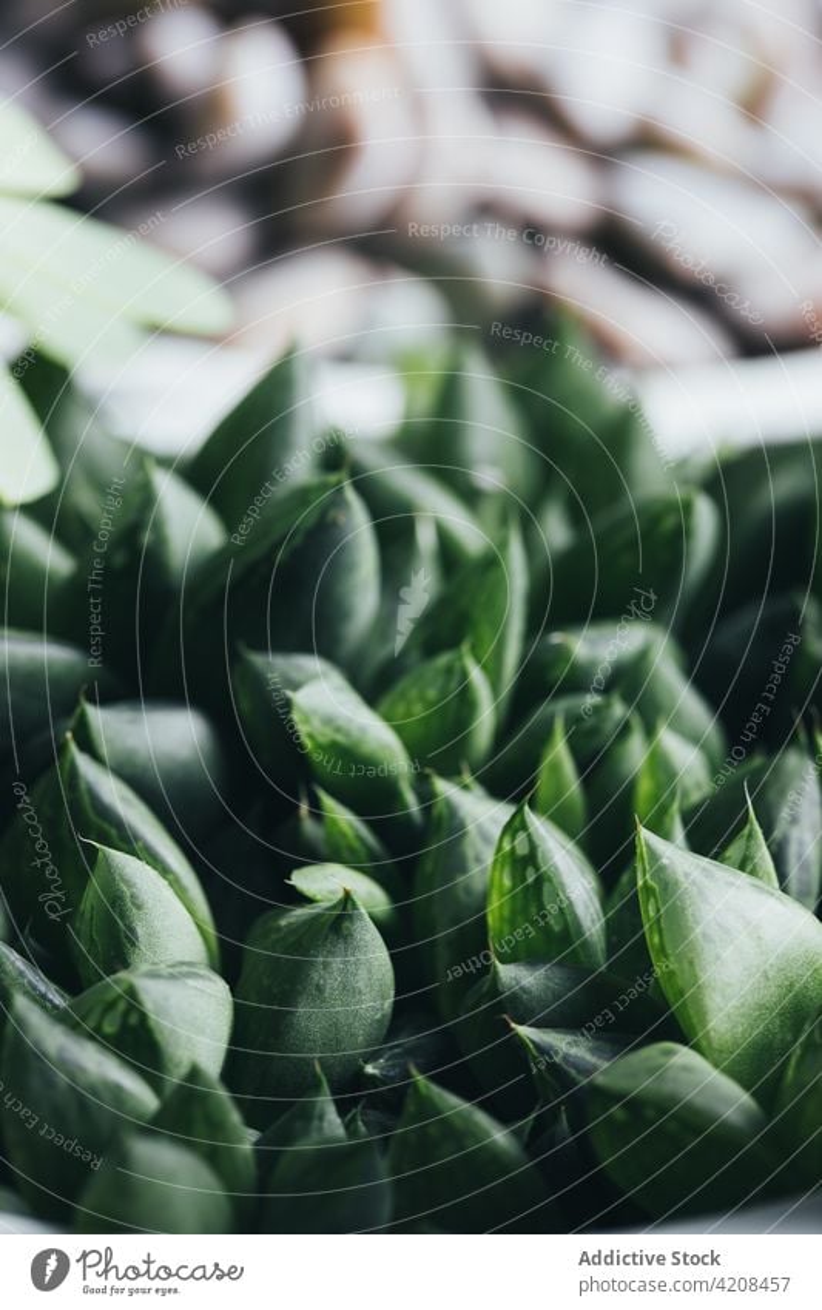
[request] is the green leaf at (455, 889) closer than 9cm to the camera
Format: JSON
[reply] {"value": false}
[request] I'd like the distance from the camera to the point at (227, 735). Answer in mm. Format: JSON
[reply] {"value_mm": 233}
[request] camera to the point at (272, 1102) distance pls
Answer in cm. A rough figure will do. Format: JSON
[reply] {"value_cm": 20}
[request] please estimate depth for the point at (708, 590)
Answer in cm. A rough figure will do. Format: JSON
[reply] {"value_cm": 27}
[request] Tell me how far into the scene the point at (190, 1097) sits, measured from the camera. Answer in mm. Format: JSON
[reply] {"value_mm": 185}
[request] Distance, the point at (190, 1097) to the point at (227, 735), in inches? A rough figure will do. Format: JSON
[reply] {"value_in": 2}
